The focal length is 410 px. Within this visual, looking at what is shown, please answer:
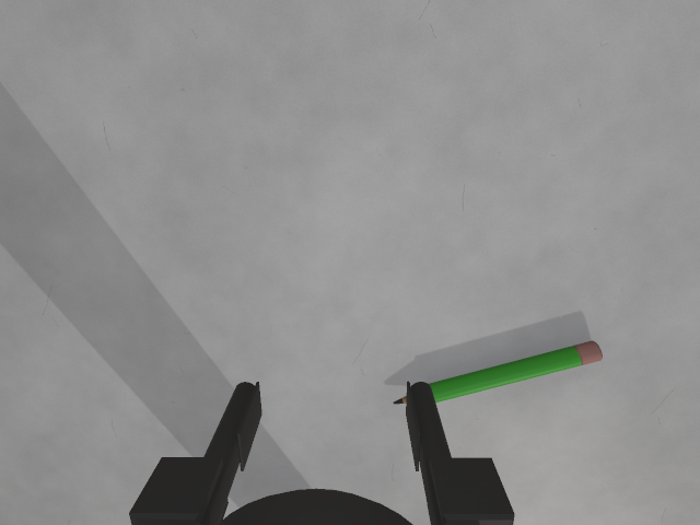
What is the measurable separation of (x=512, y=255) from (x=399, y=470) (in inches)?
7.19

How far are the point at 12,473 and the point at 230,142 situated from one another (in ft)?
1.046

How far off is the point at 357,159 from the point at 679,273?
0.211m

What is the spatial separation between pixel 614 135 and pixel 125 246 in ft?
0.976

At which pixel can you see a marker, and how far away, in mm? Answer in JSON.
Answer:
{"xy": [514, 371], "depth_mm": 265}

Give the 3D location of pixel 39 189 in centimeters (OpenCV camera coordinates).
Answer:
(-18.8, -4.4, 25.0)

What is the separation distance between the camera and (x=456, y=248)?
253 millimetres

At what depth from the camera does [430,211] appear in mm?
246

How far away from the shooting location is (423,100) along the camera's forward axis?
226 mm

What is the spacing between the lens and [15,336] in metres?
0.284

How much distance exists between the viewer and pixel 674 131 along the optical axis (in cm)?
22.6

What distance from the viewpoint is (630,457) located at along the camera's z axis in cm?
29.8

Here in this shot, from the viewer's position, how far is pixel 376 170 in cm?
23.9

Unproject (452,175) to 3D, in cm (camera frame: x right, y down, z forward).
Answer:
(6.0, -5.1, 23.8)

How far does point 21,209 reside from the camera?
255mm
